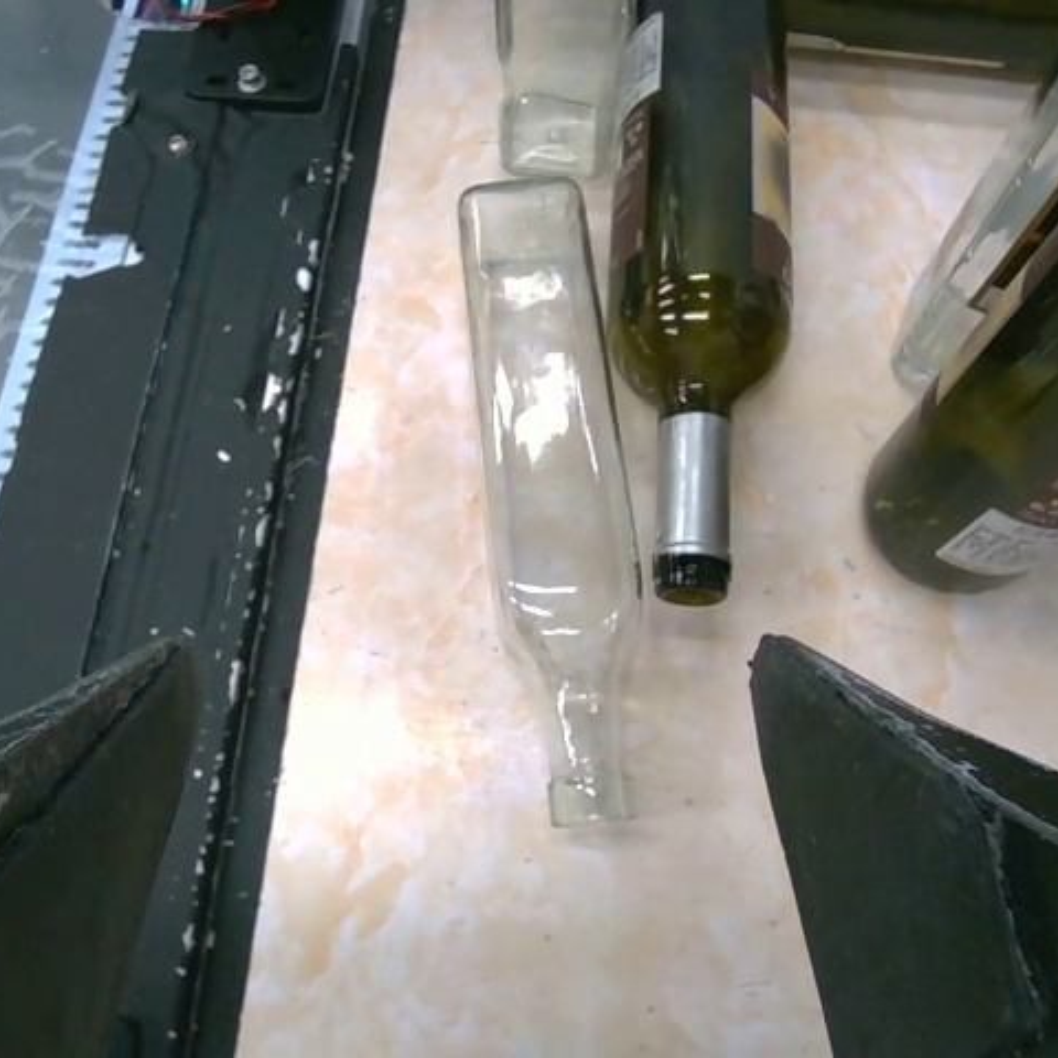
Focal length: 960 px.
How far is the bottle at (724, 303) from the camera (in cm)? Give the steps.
True size ≈ 6.8 cm
Edges: (613, 303), (790, 303)
Apparent size = 790 - 613 = 177 px
Depth = focal length × true size / apparent size = 960 × 6.8 / 177 = 36.9 cm
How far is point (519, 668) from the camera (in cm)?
37.7
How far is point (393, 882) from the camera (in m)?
0.349
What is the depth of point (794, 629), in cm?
38.1
